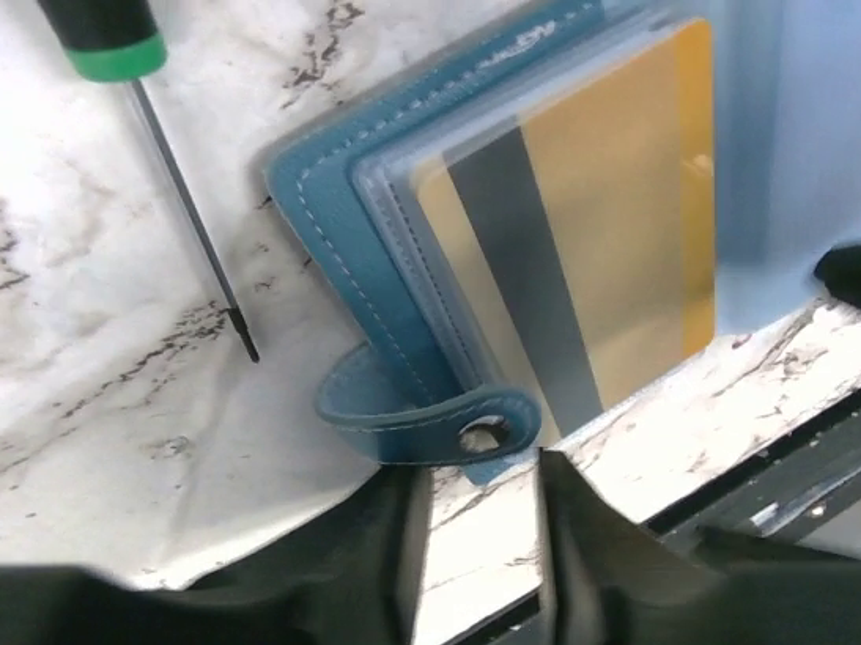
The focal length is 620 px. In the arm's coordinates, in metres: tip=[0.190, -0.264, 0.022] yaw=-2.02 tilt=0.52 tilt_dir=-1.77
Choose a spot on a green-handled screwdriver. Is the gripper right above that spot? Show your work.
Green-handled screwdriver: pixel (110, 38)
Spot straight below the gripper: (463, 437)
Error right in the image: about -0.043 m
Error up in the image: about 0.098 m
Image right, in the arm's axes = (cos(yaw), sin(yaw)) = (cos(-2.02), sin(-2.02)) = (-0.434, -0.901)
Image up, in the arm's axes = (-sin(yaw), cos(yaw)) = (0.901, -0.434)
Move = error right * image right + error up * image up = -0.043 * (-0.434, -0.901) + 0.098 * (0.901, -0.434) = (0.107, -0.004) m
Goal = tip + move = (0.190, -0.264) + (0.107, -0.004) = (0.297, -0.268) m
Length of the move = sqrt(0.107^2 + (-0.004)^2) = 0.107 m
Lined up (within 0.02 m)? 0.107 >= 0.02, so no
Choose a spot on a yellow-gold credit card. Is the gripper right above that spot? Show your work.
Yellow-gold credit card: pixel (569, 219)
Spot straight below the gripper: (463, 437)
Error right in the image: about 0.018 m
Error up in the image: about 0.062 m
Image right, in the arm's axes = (cos(yaw), sin(yaw)) = (cos(-2.02), sin(-2.02)) = (-0.434, -0.901)
Image up, in the arm's axes = (-sin(yaw), cos(yaw)) = (0.901, -0.434)
Move = error right * image right + error up * image up = 0.018 * (-0.434, -0.901) + 0.062 * (0.901, -0.434) = (0.048, -0.043) m
Goal = tip + move = (0.190, -0.264) + (0.048, -0.043) = (0.238, -0.307) m
Length of the move = sqrt(0.048^2 + (-0.043)^2) = 0.064 m
Lined up (within 0.02 m)? 0.064 >= 0.02, so no
